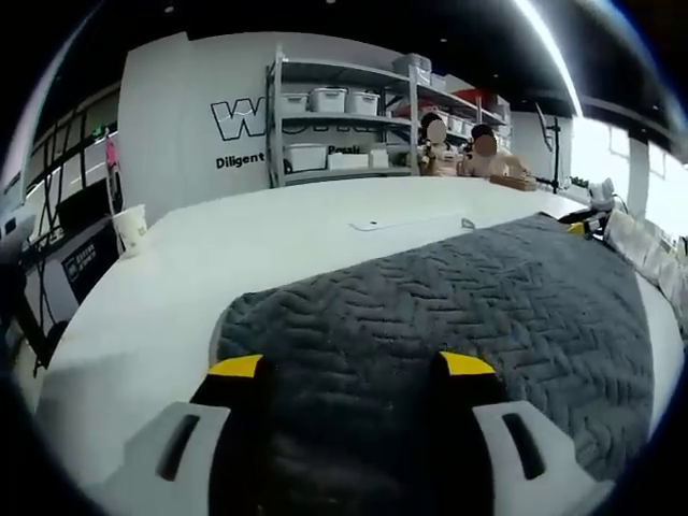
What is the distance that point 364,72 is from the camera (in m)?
1.801

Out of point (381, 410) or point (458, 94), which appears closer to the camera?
point (381, 410)

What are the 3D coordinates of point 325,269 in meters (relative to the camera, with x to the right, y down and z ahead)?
(-0.023, 0.012, 0.227)

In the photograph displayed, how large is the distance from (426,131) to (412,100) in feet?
2.836

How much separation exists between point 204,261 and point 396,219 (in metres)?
0.301

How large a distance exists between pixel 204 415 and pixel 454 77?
197.11 inches

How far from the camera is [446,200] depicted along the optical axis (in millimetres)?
538

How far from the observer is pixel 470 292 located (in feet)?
0.575

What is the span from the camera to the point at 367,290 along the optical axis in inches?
7.32

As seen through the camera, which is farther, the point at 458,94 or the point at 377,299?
the point at 458,94

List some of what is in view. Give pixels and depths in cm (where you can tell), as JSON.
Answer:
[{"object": "white table", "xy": [269, 231], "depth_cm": 34.5}, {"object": "light sleeve", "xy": [645, 254]}, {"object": "dark grey towel", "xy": [461, 312], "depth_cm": 15.3}, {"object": "paper cup", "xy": [130, 228]}]

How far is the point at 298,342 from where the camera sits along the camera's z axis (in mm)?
133

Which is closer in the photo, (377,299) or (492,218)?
(377,299)

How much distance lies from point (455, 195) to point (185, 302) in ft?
2.310

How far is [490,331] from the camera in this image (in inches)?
5.16

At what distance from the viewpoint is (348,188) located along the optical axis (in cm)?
70.1

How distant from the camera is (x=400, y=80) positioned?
1.961 meters

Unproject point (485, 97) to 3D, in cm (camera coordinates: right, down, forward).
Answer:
(302.4, -354.1, 339.3)
